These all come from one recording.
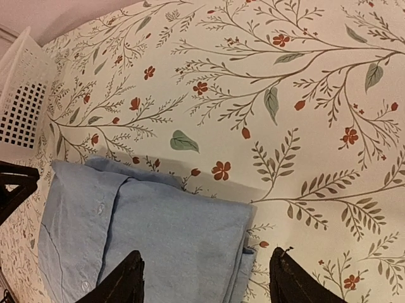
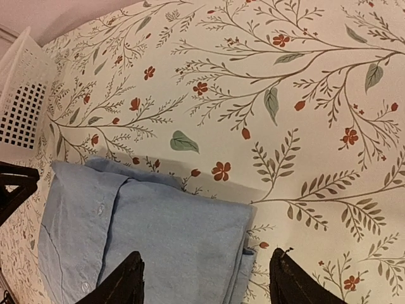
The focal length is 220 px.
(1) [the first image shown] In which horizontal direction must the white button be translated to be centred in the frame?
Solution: right
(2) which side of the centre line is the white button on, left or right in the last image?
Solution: left
